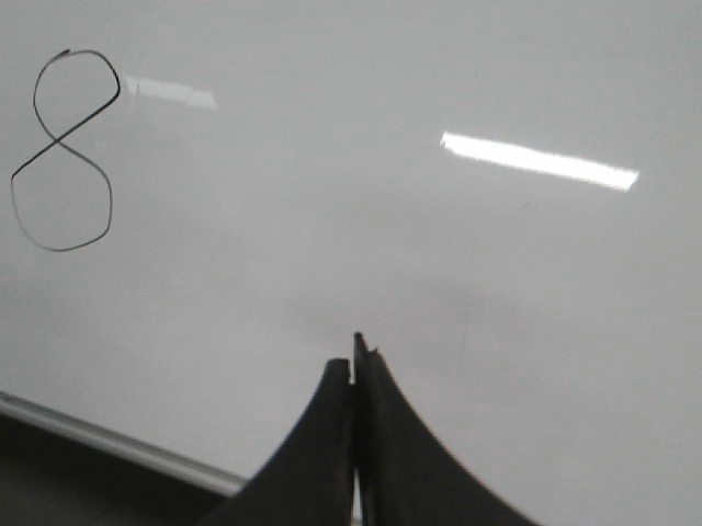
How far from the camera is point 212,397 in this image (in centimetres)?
44.1

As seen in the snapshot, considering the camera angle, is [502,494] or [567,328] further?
[502,494]

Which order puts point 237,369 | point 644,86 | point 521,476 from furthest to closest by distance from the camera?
point 237,369 → point 521,476 → point 644,86

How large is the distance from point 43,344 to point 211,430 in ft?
0.545

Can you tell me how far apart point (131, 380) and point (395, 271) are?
246 mm

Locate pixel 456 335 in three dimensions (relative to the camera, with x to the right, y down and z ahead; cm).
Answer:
(7.7, 6.1, 38.3)

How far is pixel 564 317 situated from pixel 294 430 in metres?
0.320

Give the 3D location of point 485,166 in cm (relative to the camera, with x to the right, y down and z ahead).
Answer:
(9.2, -5.6, 36.0)

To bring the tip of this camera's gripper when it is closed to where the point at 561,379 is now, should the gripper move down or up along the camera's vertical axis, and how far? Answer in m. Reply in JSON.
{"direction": "down", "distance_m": 0.057}

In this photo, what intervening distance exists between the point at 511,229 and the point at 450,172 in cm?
5.6

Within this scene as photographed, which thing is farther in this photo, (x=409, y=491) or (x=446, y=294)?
(x=446, y=294)

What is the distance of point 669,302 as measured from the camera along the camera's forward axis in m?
0.347

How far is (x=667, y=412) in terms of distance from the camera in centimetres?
35.9

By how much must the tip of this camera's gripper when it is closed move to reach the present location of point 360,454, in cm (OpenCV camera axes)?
(-0.1, 0.3, -2.5)

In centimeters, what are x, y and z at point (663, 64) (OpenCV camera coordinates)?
(19.0, -11.2, 32.8)

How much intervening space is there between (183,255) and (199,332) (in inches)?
2.48

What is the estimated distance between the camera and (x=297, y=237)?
39.9 cm

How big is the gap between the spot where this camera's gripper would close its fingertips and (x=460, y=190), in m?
0.270

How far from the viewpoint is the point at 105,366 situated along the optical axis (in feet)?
1.509

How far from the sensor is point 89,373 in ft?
1.525

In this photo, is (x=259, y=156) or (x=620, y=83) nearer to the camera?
(x=620, y=83)

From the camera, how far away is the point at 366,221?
385 mm

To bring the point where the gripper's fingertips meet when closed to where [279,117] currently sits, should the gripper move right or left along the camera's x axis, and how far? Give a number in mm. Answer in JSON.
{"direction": "left", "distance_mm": 52}

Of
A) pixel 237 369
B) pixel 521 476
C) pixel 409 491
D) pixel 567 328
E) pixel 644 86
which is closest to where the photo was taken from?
pixel 409 491

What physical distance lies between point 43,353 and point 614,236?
462mm

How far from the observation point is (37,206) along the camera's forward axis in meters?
0.448

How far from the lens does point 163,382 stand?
44.9cm
